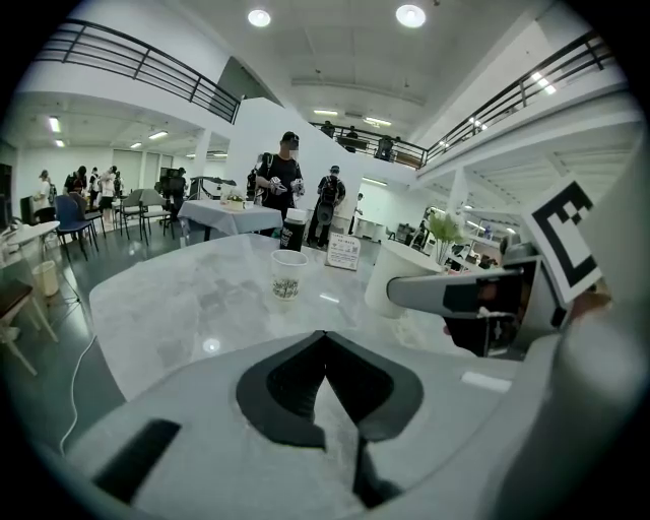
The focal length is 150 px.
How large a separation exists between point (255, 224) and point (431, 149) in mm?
5666

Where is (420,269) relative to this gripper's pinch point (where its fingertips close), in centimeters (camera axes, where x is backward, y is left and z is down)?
(-1.7, -8.0, -4.1)

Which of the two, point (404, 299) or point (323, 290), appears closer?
point (404, 299)

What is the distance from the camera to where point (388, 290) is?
139 millimetres

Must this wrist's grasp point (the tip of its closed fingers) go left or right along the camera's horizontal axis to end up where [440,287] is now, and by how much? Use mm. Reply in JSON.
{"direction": "right", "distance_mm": 76}

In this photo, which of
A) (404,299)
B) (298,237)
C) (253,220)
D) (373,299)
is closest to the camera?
(404,299)

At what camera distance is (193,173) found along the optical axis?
2829mm

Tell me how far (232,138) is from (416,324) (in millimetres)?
5327

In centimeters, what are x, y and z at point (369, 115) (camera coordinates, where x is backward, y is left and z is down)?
(-451.8, -169.9, -536.6)

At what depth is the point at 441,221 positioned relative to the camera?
1.313 feet

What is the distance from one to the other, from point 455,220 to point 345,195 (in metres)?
3.396

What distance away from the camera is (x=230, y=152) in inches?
132.77

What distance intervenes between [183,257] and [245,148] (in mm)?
4421

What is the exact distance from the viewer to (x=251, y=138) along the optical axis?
3.208m

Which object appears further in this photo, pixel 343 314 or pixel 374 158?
pixel 374 158

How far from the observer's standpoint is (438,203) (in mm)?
4462

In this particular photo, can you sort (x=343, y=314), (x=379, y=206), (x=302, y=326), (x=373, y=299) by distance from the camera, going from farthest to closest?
(x=379, y=206) > (x=343, y=314) > (x=302, y=326) > (x=373, y=299)

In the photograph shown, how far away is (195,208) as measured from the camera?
1.070 metres

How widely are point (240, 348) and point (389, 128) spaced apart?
7135mm

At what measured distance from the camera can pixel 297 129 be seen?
311.1 centimetres

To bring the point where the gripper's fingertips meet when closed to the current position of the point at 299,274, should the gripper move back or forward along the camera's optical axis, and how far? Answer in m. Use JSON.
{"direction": "forward", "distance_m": 0.177}

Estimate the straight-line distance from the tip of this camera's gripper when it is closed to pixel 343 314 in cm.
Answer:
21.1

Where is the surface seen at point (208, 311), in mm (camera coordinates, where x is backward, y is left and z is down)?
(-215, 195, 94)

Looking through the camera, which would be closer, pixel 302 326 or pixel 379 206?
pixel 302 326

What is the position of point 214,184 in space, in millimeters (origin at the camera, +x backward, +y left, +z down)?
(-2888, 2505, -1634)

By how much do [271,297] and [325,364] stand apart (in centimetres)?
23.3

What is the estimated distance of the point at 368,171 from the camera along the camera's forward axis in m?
4.478
